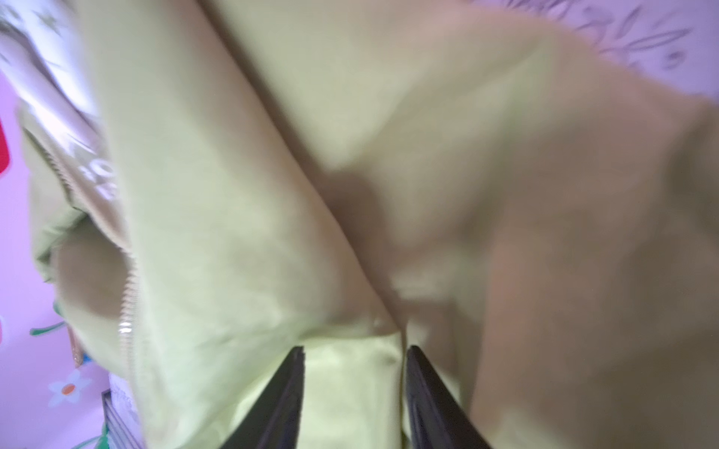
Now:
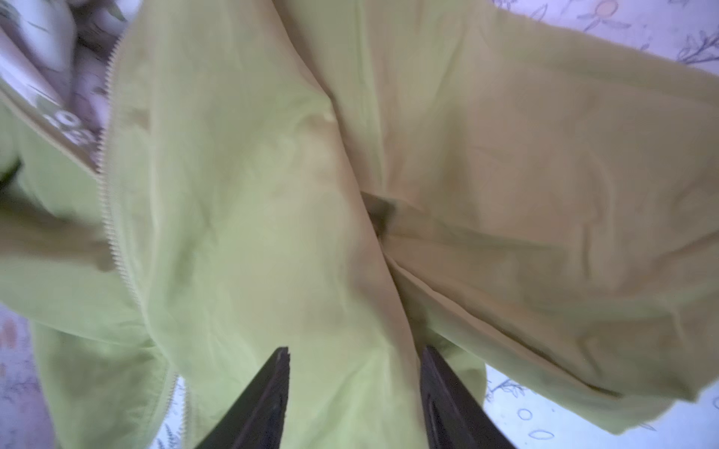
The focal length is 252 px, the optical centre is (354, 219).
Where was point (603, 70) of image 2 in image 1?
out of view
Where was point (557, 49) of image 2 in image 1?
out of view
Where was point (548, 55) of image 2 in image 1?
out of view
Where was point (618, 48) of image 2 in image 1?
out of view
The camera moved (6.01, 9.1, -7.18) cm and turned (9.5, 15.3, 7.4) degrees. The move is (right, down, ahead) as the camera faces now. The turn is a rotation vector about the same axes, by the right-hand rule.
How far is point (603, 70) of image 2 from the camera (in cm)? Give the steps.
Same point in image 1: out of view, so can't triangulate
Estimated depth: about 12.5 cm
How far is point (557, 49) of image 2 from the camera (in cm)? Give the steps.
Same point in image 1: out of view, so can't triangulate
Estimated depth: about 13.1 cm
